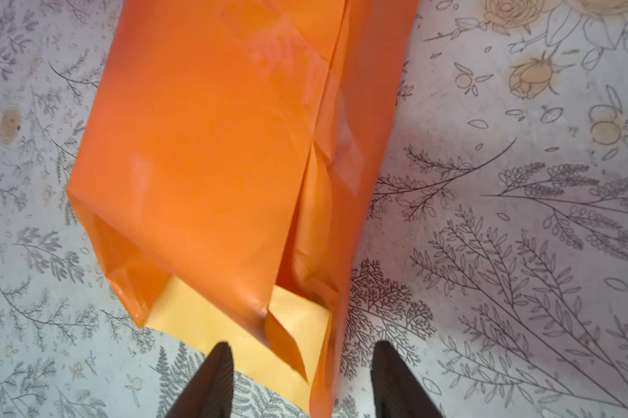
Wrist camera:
[request] Determine the lateral and vertical displacement of the end effector required to align it with the wrapping paper at x=627, y=385 in the gripper's own frame. I need it in cm.
[reply] right by 13 centimetres; down by 4 centimetres
[request] At what distance from the camera does the wrapping paper at x=627, y=385 appear? I need it in cm.
[reply] approximately 13 centimetres
